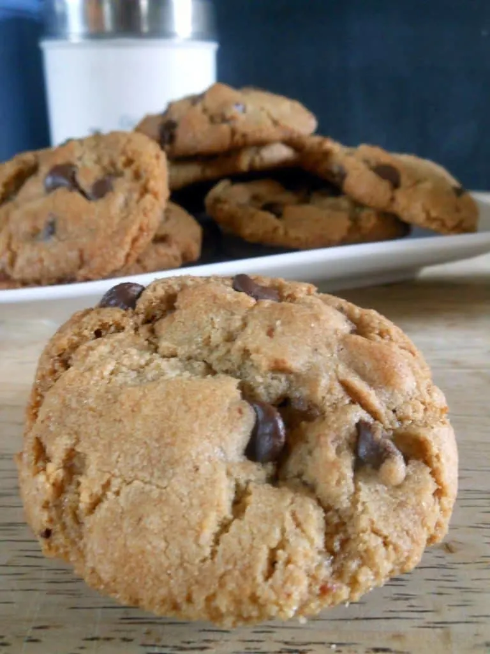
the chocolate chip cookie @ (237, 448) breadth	7.3 centimetres.
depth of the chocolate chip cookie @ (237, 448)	17.0 centimetres.
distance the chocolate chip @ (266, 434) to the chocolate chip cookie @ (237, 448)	0.6 centimetres.
